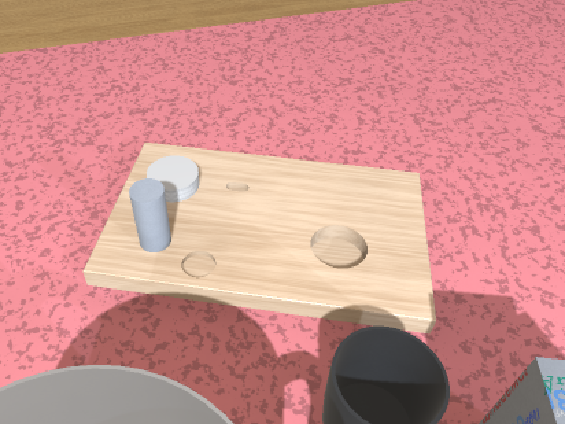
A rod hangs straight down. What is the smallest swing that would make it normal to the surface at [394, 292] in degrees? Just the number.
0
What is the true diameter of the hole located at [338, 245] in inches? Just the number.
1.2
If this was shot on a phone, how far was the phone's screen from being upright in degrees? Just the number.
45
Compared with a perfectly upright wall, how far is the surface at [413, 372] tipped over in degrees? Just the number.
2
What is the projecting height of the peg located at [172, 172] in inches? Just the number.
0.4
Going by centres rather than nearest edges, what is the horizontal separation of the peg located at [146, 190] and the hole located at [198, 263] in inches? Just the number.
1.1
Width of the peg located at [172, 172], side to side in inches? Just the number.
1.2
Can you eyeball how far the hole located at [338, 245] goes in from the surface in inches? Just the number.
0.4
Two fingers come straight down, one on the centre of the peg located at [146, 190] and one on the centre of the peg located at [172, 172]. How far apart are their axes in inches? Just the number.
1.7
